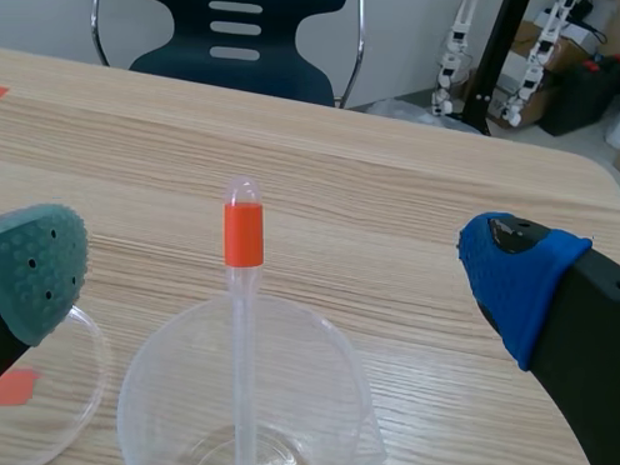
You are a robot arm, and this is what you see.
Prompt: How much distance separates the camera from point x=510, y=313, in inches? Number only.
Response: 3.9

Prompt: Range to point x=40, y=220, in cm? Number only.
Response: 9.1

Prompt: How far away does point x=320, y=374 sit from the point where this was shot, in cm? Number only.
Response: 17.6

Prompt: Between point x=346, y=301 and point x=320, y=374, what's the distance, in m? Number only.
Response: 0.121

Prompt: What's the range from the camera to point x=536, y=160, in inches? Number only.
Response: 16.6

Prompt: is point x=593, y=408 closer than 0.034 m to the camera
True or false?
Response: false

